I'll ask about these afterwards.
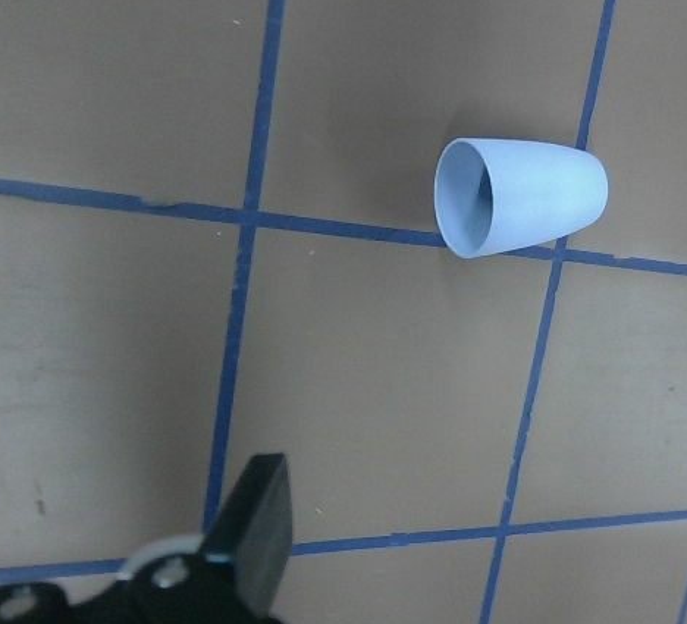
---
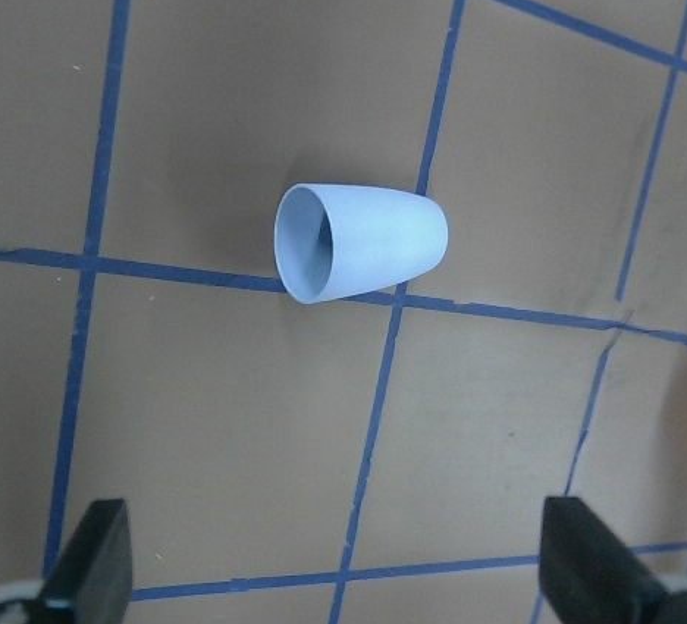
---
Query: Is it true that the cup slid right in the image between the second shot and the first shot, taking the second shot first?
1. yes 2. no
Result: 1
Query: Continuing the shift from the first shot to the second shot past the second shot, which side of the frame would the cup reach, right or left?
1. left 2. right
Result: 1
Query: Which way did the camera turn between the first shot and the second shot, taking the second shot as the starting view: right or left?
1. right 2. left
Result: 2
